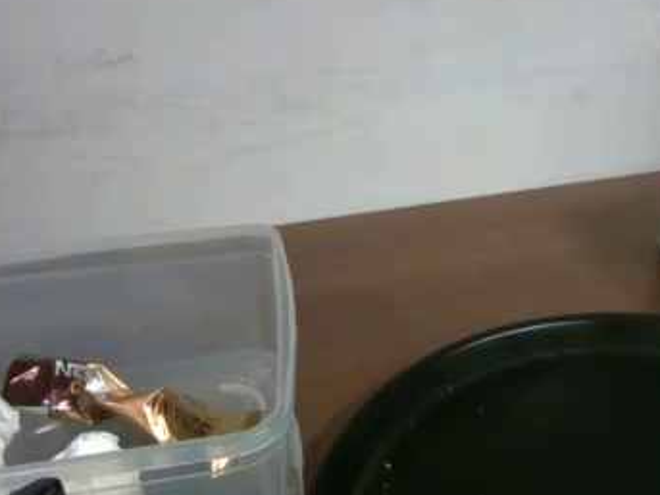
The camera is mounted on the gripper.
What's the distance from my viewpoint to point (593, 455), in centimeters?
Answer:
Maybe 31.8 centimeters.
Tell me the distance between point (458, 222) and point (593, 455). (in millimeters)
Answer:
It comes to 320 millimeters.
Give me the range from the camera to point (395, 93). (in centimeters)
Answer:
About 61.2 centimeters.
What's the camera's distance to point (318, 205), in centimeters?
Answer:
It's roughly 64.3 centimeters from the lens.
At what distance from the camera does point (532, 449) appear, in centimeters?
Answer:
It's 32.5 centimeters away.
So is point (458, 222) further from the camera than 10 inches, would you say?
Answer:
yes
